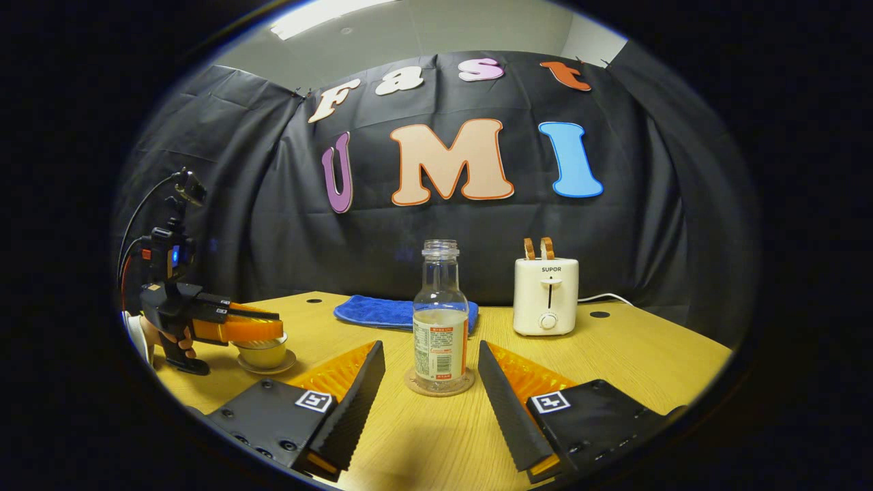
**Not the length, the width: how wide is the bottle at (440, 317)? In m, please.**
0.055

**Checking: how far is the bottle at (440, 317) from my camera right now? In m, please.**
0.203

